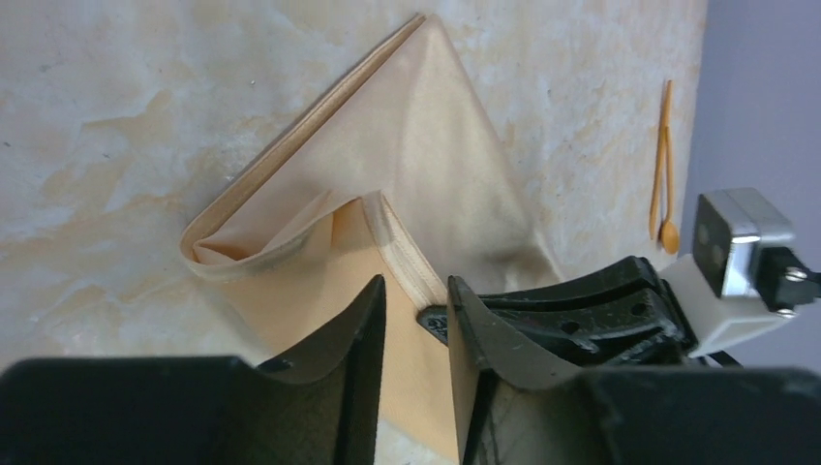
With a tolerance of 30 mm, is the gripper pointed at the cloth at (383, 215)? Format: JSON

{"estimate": true}

